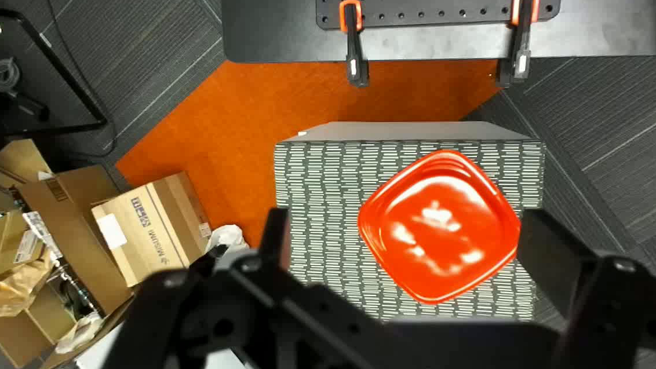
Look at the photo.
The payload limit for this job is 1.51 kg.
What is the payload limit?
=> The payload limit is 1.51 kg.
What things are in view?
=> A glossy red square dish, a patterned grey and white box, cardboard boxes, clamps with orange parts on a table edge, and dark gripper parts.
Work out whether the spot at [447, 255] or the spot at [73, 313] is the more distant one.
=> The spot at [73, 313], I'd say.
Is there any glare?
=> Yes, there are bright reflections on the glossy red surface.
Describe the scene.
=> The camera looks down at a shiny red dish resting on a box-like object with a grey and white dashed pattern, with dark gripper parts along the bottom of the view. The floor is grey carpet with an orange section, and opened cardboard boxes are piled on the left. A dark table edge with two clamps runs across the top.
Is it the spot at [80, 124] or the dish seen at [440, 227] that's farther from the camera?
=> The spot at [80, 124] is deeper.
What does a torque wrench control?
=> How tightly a fastener is turned.
